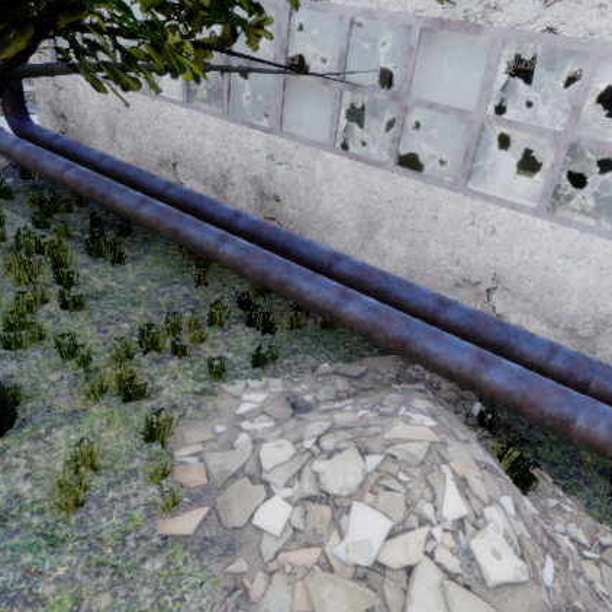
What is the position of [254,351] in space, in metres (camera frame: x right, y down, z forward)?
(-0.80, 0.69, 7.76)

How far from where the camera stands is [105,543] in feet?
16.8

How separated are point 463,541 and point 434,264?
4723mm

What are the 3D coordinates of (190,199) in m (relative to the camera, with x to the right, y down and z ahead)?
(-2.37, -2.27, 9.72)

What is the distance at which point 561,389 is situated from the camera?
5.64 metres

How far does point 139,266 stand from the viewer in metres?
9.65

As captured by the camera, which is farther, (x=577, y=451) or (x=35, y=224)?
(x=35, y=224)

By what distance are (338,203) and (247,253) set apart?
85.4 inches

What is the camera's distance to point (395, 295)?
24.5ft

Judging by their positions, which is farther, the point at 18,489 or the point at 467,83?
the point at 467,83

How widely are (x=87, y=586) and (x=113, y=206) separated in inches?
272

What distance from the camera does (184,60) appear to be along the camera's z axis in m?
2.51

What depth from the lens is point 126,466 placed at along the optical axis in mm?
5846

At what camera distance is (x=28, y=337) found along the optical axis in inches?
285

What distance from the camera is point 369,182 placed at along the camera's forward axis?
8.26 metres

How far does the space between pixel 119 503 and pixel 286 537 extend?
192 centimetres

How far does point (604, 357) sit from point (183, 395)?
20.8 feet

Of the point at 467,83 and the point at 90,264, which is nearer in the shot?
the point at 90,264

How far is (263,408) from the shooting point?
6.73m

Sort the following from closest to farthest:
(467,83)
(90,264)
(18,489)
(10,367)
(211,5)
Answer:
(211,5), (18,489), (10,367), (90,264), (467,83)

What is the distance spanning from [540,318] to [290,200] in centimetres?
527

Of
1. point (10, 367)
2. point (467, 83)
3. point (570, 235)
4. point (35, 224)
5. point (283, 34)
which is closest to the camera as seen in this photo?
point (570, 235)

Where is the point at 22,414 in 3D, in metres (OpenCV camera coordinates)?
(-3.52, 1.30, 6.35)
